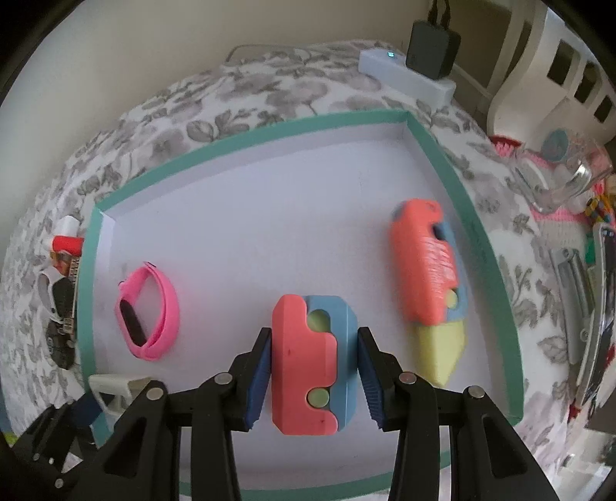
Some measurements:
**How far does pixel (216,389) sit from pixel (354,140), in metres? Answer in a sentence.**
In the real scene, pixel (354,140) and pixel (216,389) are separated by 0.189 m, point to point.

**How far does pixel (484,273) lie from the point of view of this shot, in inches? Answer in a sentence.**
Measured from the camera, pixel (484,273) is 4.6 in away.

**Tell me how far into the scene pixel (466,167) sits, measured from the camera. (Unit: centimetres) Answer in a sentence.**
Looking through the camera, pixel (466,167) is about 16.2 cm away.

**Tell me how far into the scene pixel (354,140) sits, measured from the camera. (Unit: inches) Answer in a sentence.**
Along the camera's viewing axis, pixel (354,140) is 6.7 in out.

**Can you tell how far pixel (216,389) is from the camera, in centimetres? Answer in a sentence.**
In camera coordinates, pixel (216,389) has a depth of 6.8 cm.

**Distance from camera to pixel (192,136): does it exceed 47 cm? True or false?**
False

